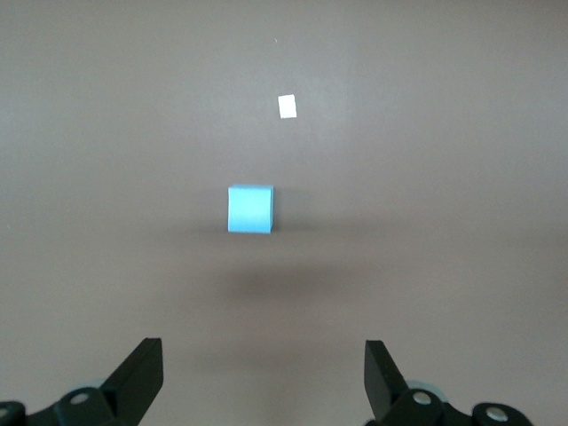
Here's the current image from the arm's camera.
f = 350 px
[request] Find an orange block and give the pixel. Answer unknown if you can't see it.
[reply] unknown
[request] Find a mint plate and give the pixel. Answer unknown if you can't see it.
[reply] unknown
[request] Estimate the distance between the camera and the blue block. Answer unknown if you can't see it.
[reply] roughly 47.1 centimeters
